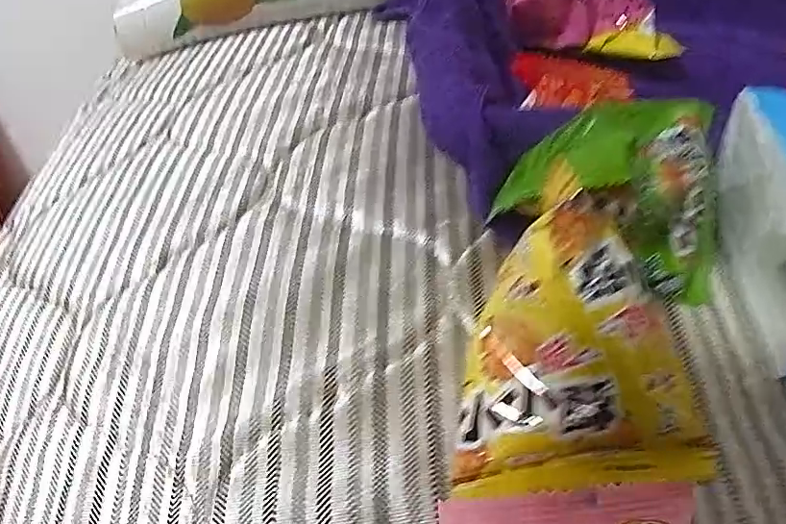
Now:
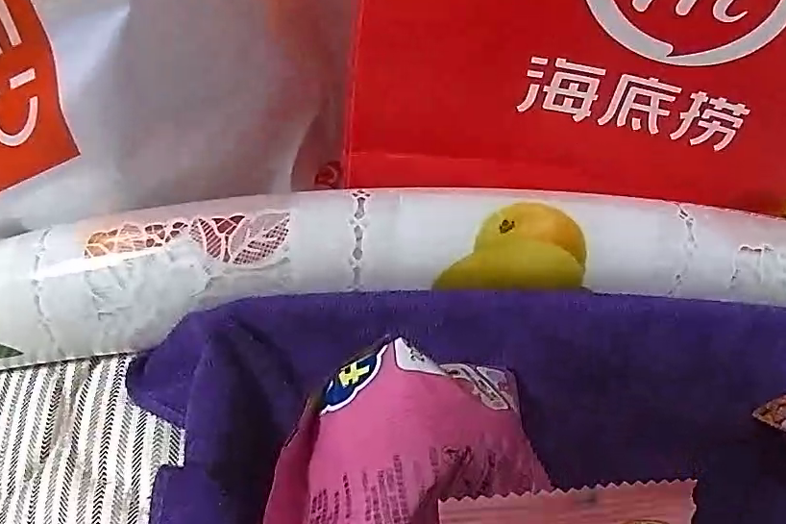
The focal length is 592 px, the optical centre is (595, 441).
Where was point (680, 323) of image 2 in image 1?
out of view
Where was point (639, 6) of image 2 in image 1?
out of view
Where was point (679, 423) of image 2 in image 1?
[735, 40]
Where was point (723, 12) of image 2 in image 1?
out of view
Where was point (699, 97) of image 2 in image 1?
out of view
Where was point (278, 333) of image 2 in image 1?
out of view
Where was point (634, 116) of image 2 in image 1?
out of view
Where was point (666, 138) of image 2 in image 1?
out of view
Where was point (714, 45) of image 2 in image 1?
out of view
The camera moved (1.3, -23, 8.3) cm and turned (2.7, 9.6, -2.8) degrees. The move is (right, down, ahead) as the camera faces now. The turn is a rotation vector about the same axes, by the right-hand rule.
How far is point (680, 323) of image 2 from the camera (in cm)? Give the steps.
Same point in image 1: out of view, so can't triangulate
Depth ≈ 24.0 cm
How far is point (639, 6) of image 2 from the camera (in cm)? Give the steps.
Same point in image 1: out of view, so can't triangulate
Depth ≈ 16.7 cm
